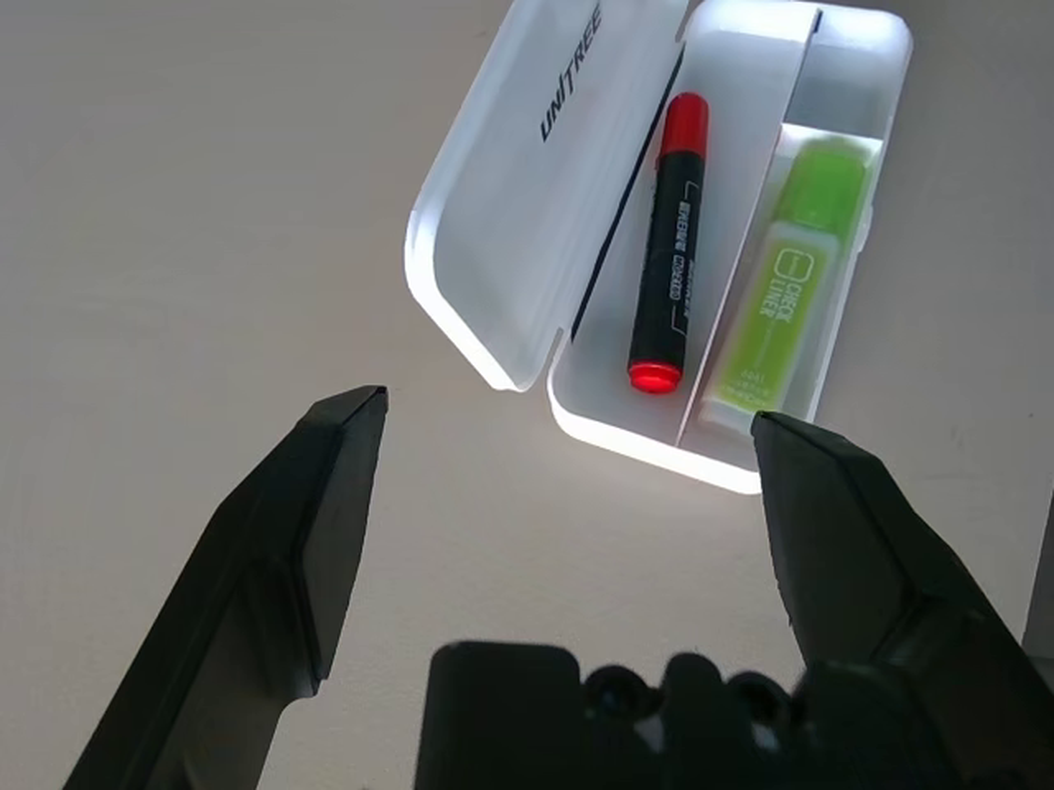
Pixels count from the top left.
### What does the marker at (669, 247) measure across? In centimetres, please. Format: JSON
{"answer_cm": 1.7}

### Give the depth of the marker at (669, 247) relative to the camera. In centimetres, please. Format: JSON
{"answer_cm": 22.7}

